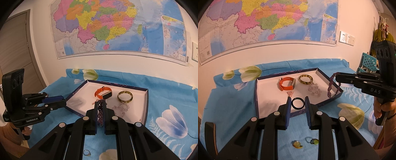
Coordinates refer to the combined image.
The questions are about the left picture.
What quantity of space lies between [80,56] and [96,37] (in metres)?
0.184

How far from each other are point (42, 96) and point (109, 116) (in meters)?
0.182

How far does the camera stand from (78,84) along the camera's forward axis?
432 millimetres

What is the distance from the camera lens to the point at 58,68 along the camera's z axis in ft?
2.291

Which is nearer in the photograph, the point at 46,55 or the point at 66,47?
the point at 66,47

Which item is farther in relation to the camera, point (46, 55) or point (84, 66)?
point (46, 55)

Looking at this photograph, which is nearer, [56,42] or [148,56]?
[148,56]

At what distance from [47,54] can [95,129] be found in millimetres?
972

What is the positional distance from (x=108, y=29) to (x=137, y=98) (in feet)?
1.097

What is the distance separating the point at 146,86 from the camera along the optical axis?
0.314 meters

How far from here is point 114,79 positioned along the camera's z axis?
15.37 inches

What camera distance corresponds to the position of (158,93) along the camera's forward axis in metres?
0.256

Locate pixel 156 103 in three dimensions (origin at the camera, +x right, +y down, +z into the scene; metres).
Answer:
(0.215, 0.069, 0.219)

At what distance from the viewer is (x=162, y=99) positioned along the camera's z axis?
0.730 feet

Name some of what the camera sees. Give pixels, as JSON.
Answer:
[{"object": "silver ring", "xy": [86, 152]}, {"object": "purple beaded bracelet", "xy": [100, 113]}]

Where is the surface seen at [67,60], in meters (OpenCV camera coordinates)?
(-0.254, -0.204, 0.551)

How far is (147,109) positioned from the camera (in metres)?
0.189

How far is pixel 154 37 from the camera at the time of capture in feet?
0.665
